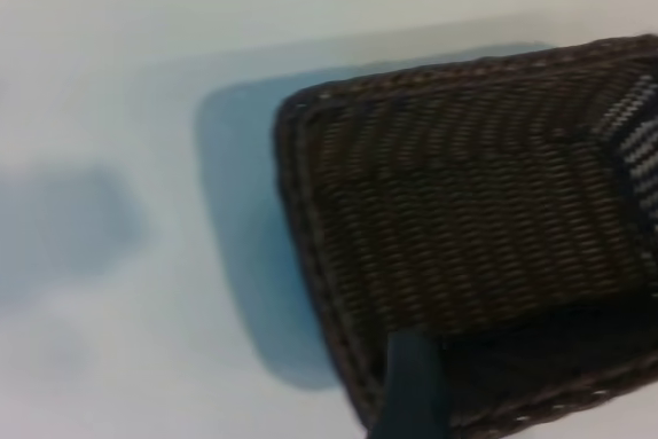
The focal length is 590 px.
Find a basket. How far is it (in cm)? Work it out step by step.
Location: (291, 150)
Edges: (471, 61), (525, 427)
Size in the image = √((525 - 471)² + (427 - 61)²) = 370 px
Real size ≈ 22.3 cm
Depth = focal length · real size / size in the image = 590 · 22.3 / 370 = 35.6 cm
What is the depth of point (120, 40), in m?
0.427
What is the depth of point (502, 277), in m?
0.420
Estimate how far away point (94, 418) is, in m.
0.324
